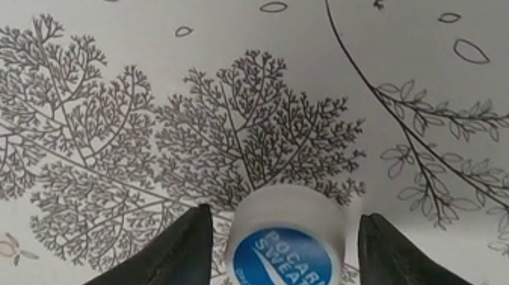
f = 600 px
[INFO] fingertips to the small white bottle cap located at column 286, row 240: 1.3cm.
